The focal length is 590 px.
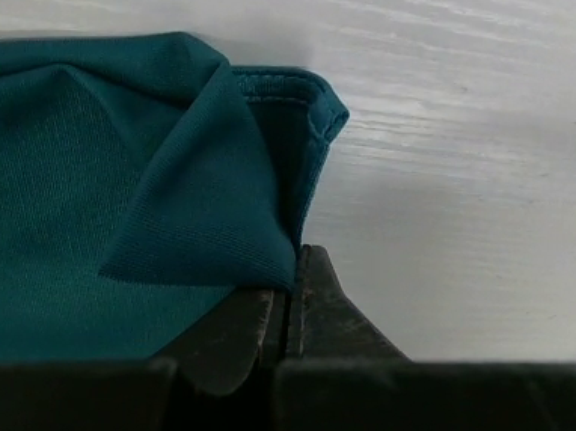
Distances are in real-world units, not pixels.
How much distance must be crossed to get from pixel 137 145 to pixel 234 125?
22 mm

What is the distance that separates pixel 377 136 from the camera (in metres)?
0.148

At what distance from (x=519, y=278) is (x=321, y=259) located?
0.266 feet

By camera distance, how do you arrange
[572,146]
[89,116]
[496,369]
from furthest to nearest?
[572,146] > [89,116] > [496,369]

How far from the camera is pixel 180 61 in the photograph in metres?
0.129

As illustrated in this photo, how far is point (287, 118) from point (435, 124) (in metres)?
0.039

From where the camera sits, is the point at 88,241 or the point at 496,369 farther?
the point at 88,241

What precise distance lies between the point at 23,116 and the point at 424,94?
9.3 cm

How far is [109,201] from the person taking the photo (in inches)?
5.60

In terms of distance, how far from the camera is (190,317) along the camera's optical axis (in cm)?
15.9

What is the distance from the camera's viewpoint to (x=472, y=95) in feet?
0.475

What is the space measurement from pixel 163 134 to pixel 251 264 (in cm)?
3.9

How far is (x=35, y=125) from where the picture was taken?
0.132 metres

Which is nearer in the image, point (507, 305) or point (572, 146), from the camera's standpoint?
point (572, 146)

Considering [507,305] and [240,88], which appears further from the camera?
[507,305]

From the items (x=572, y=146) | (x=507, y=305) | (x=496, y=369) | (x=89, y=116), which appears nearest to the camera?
(x=496, y=369)

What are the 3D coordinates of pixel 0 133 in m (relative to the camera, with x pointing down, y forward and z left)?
(-0.018, 0.132, 0.063)

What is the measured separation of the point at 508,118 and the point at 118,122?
97mm

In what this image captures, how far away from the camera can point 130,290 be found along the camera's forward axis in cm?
15.6

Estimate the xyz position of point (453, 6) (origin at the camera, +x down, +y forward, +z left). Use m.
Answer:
(-0.048, 0.132, -0.038)

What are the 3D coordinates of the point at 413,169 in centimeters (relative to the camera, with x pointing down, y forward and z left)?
(-1.2, 15.4, -3.3)

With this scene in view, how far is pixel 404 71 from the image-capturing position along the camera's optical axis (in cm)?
14.0

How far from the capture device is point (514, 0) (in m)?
0.133
